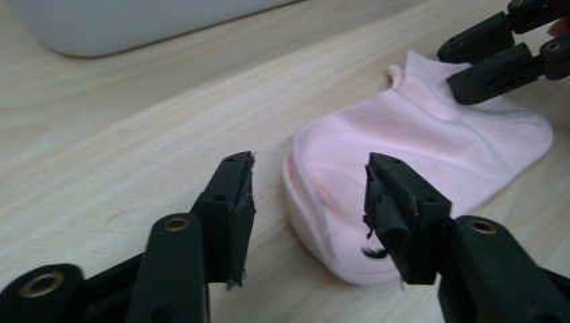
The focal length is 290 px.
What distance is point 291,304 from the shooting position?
0.118 meters

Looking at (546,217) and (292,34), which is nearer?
(546,217)

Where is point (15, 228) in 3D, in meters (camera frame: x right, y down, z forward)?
(-0.107, 0.026, 0.115)

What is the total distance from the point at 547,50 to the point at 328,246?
14.6 centimetres

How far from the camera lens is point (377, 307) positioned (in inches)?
4.82

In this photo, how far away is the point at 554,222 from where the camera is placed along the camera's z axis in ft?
0.524

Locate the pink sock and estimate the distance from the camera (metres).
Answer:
[410, 155], 0.160 metres

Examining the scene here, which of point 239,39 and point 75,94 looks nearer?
point 75,94

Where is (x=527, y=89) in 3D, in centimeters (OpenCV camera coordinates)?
(18.1, -5.4, 21.6)

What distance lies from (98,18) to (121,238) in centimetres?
10.8

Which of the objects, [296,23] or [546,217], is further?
[296,23]

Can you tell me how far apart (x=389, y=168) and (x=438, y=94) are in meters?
0.119

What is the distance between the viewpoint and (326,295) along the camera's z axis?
122 mm

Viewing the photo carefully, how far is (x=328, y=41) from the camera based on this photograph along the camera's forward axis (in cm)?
20.4

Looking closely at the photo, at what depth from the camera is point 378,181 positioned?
0.304ft

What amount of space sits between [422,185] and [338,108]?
0.340 ft

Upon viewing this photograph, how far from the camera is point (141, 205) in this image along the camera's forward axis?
12.8cm

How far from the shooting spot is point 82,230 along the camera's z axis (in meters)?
0.119
